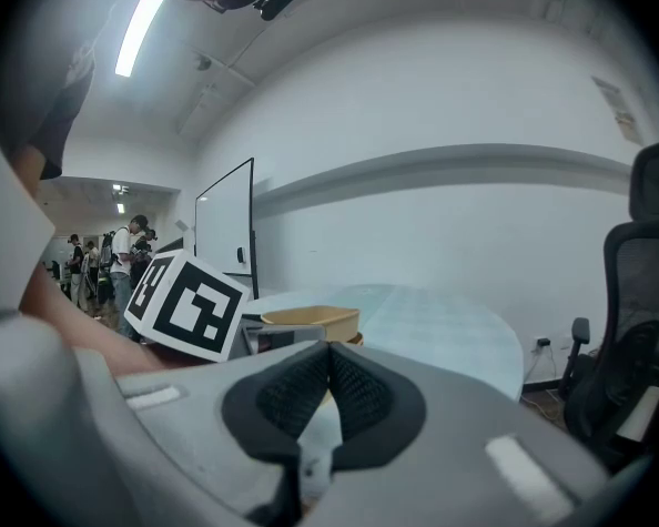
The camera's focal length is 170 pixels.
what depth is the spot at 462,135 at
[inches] 23.5 in
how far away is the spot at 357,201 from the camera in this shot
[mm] 1070 mm
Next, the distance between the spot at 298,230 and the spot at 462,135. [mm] 1243 mm
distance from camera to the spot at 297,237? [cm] 133.4 cm
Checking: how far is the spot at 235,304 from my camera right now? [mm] 122 mm
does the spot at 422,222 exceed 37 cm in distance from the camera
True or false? true
